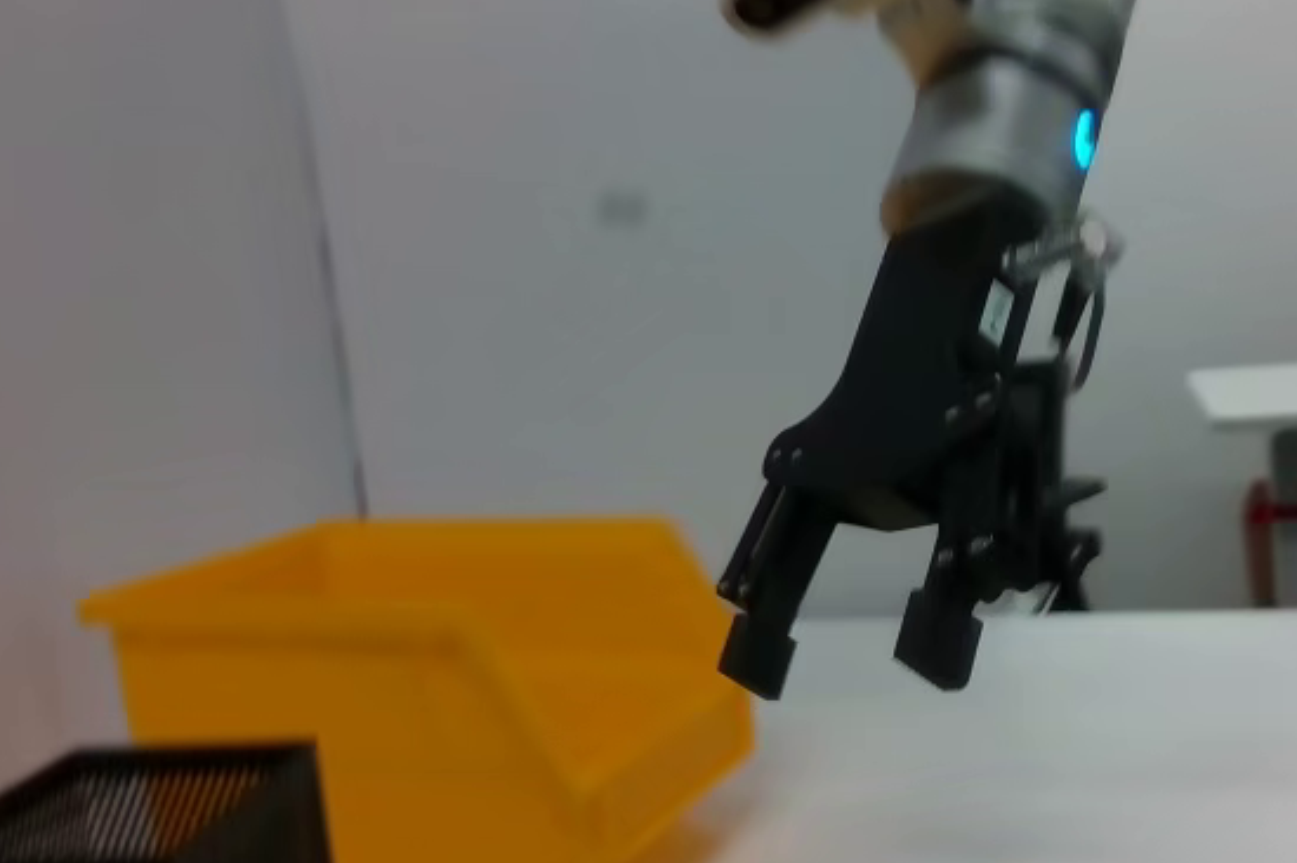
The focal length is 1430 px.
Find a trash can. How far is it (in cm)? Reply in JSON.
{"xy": [413, 670], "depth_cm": 47.7}
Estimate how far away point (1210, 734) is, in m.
0.609
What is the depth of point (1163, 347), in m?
2.612
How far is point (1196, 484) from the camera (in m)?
2.641
